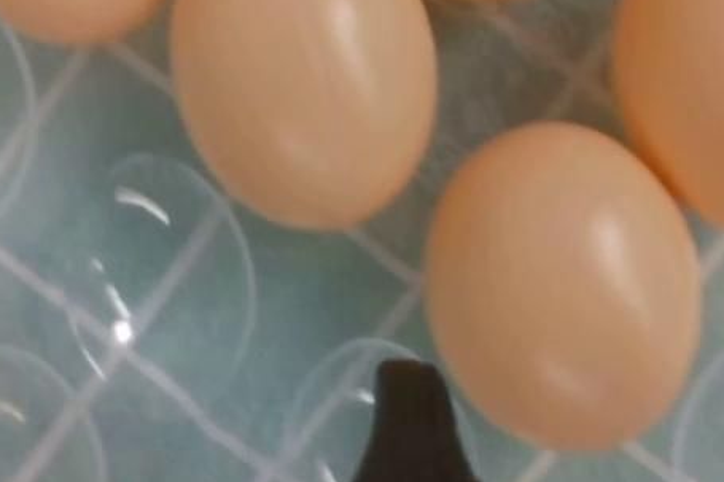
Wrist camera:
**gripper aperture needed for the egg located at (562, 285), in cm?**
About 4.4 centimeters, judging by the image.

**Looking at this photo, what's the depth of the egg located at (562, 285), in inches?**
That's 6.0 inches.

